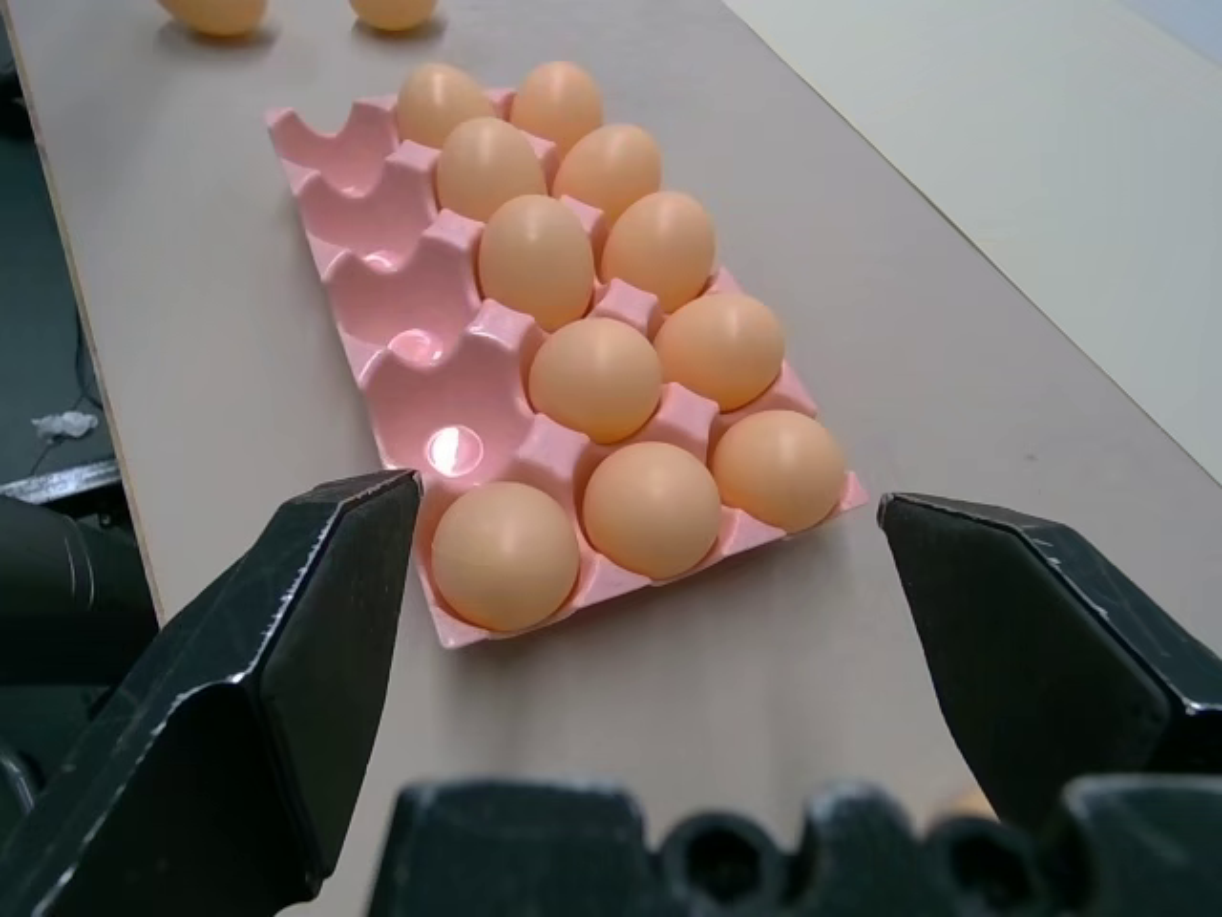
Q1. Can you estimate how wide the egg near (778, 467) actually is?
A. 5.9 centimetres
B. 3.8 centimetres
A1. B

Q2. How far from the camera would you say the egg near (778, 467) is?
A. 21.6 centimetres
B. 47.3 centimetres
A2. A

